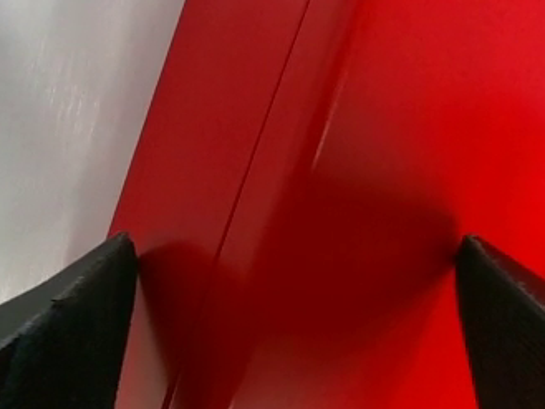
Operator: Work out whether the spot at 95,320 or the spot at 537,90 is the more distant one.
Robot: The spot at 537,90.
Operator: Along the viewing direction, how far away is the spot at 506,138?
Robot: 14.4 cm.
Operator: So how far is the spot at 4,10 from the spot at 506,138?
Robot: 11.4 cm.
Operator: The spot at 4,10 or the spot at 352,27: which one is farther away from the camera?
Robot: The spot at 4,10.
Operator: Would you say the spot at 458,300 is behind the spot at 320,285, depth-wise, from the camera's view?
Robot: Yes.
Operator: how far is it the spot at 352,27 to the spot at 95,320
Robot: 7.1 cm.
